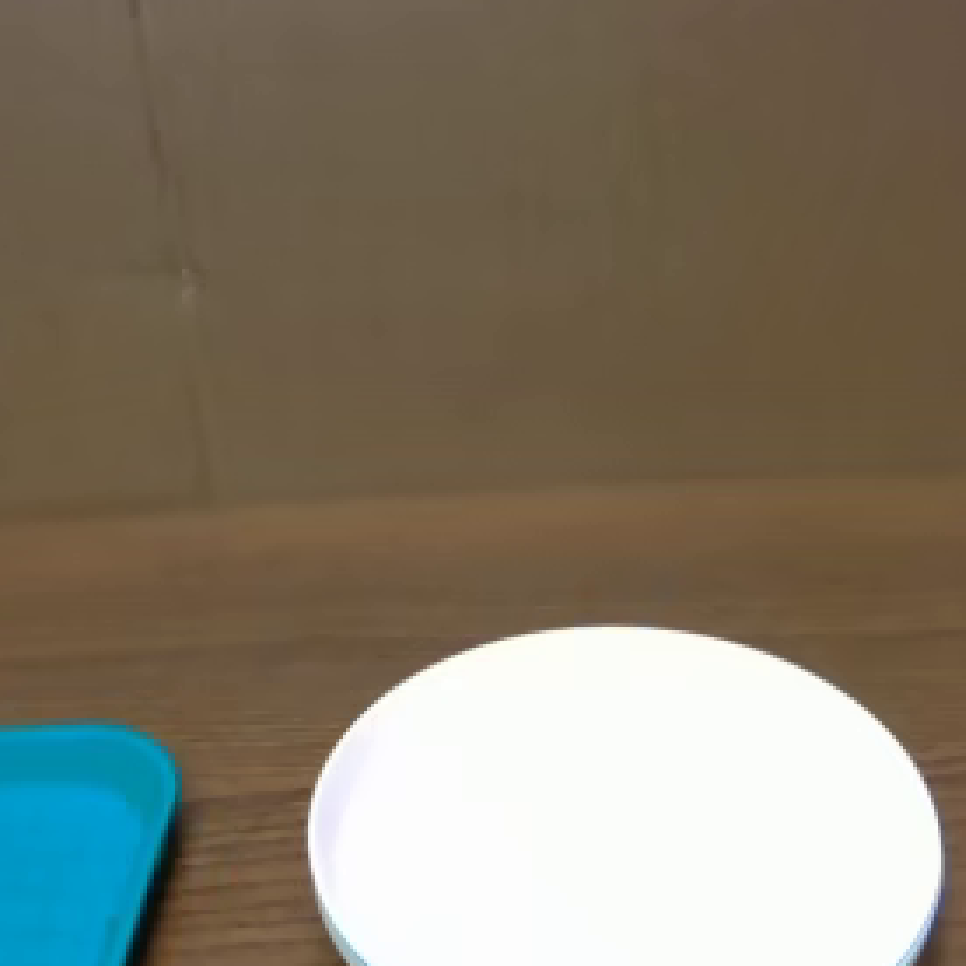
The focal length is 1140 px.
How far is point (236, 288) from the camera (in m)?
0.589
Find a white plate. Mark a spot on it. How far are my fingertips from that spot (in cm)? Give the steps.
Where the fingertips would meet: at (449, 948), depth ≈ 9.5 cm
White plate: at (628, 848), depth ≈ 35.3 cm
Forward = object depth − fingertip depth = 35.3 − 9.5 = 25.8 cm
Right of the fingertips ≈ 5.5 cm
Down from the fingertips ≈ 6.4 cm
Straight-line distance = √(forward² + right² + down²) = √(25.8² + 5.5² + 6.4²) = 27.1 cm
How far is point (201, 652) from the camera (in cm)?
49.8
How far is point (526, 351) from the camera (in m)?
0.594
